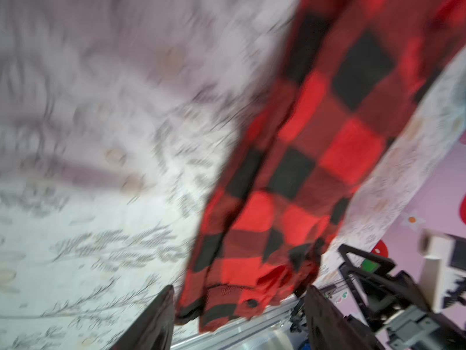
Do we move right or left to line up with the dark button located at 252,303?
right
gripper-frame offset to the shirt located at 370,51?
8.2 centimetres right; 10.1 centimetres up; 8.2 centimetres forward
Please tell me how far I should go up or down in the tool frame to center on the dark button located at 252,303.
12.9 centimetres down
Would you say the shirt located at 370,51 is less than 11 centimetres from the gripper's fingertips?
no
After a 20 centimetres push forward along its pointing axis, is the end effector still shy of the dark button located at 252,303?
no
